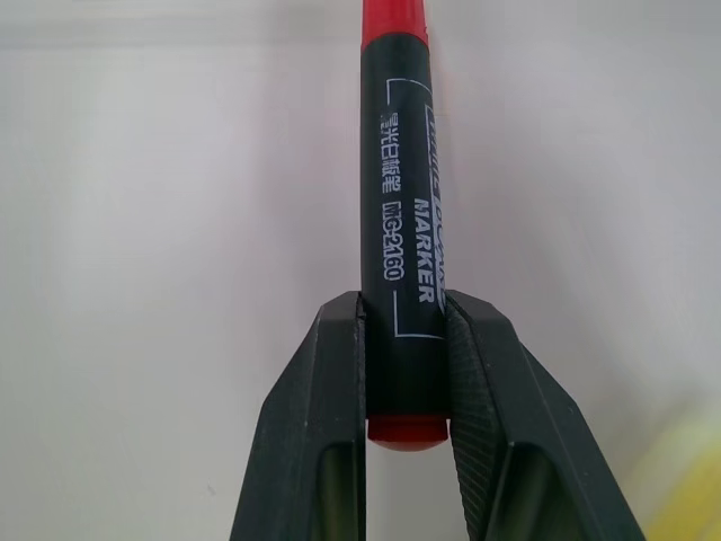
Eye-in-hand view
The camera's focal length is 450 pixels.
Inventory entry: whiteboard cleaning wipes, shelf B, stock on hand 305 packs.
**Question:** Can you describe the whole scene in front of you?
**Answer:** Two dark gripper jaws are closed around a black marker with red ends and white printed lettering. Beneath it is a plain, whitish surface. A blurry yellow shape shows at the lower right edge.

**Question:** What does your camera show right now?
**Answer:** A black marker with red ends is held between the two dark jaws of a gripper above a pale surface.

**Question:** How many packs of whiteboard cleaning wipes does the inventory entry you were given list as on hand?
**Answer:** 305 packs

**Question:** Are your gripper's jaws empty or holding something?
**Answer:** They are holding something.

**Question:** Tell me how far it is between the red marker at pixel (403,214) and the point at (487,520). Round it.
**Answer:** Roughly 6 cm in a straight line.

